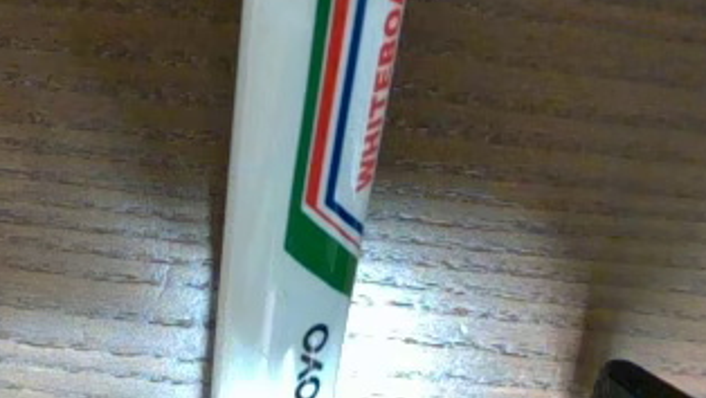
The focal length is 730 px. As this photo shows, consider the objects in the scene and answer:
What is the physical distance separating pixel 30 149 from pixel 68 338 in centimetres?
2.7

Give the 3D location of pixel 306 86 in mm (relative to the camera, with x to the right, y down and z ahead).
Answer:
(-4, -10, 66)

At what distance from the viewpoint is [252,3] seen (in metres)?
0.066

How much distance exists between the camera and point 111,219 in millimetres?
85

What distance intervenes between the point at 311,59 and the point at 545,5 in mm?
30

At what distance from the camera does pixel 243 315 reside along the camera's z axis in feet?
0.256

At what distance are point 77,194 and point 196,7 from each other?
0.027 metres

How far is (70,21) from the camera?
74 mm

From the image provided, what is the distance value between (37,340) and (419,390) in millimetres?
51

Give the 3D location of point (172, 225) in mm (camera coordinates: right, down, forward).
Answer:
(-22, 3, 87)

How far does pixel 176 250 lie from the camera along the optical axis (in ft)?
0.290

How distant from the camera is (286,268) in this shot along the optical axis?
74 mm

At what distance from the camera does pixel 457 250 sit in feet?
0.309

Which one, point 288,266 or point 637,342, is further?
point 637,342

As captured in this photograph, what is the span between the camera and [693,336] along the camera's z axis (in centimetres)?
10.5

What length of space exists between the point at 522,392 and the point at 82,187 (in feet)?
0.213

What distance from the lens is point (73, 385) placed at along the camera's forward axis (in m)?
0.096

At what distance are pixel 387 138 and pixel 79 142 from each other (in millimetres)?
36

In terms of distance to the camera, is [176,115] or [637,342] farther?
[637,342]

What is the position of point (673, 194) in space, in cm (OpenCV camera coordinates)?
(3.8, -0.1, 9.5)
